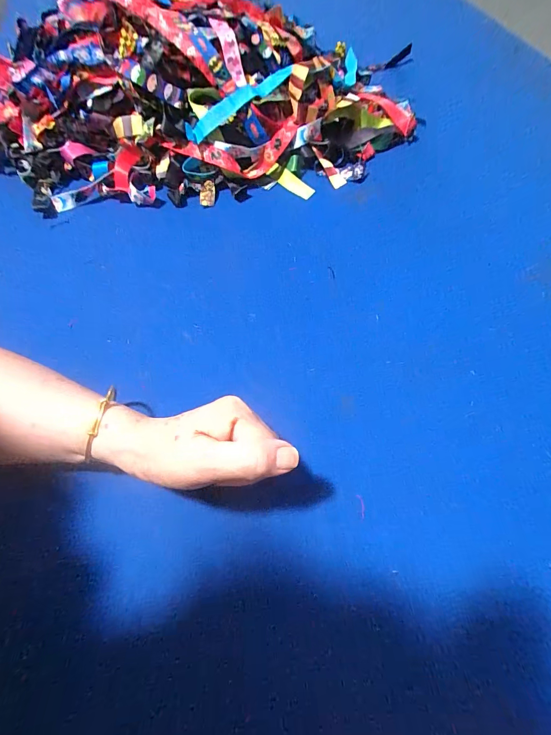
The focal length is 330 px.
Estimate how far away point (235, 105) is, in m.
0.419
